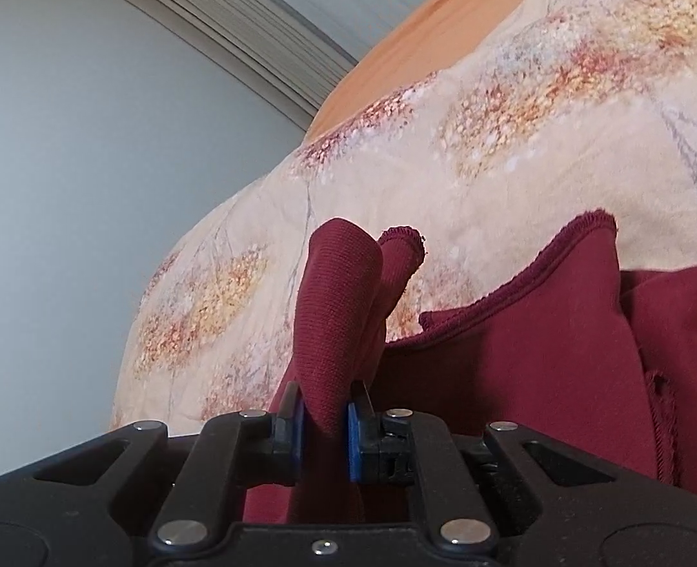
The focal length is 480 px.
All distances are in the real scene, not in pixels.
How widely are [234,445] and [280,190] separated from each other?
0.516 meters

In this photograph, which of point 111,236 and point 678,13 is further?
point 111,236

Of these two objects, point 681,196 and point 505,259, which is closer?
point 681,196

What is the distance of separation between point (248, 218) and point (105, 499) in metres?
0.562

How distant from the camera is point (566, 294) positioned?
0.629ft

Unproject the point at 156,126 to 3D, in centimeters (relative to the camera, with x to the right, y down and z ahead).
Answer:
(-86.8, -71.6, 199.2)

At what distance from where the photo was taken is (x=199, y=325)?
0.548m

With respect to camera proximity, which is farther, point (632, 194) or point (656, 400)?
point (632, 194)

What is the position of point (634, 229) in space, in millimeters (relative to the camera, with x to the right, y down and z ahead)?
(132, -24, 194)

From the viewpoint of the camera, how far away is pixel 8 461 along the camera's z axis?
1.115m

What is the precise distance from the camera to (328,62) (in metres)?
2.373

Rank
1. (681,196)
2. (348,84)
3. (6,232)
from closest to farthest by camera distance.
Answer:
(681,196) < (348,84) < (6,232)

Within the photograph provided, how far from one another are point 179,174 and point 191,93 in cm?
53.5

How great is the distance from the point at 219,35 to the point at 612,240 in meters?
2.623

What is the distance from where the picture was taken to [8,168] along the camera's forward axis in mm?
1435

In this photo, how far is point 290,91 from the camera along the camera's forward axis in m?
2.525

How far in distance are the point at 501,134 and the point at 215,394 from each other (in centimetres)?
34.9

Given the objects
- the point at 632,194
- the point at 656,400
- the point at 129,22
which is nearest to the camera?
the point at 656,400

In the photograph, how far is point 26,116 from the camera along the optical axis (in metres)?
1.550

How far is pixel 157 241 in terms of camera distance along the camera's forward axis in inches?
70.36

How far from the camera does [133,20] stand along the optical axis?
84.20 inches

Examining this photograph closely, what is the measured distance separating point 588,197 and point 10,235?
1.734m

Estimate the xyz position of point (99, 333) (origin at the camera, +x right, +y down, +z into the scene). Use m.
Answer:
(-0.848, 0.174, 1.490)
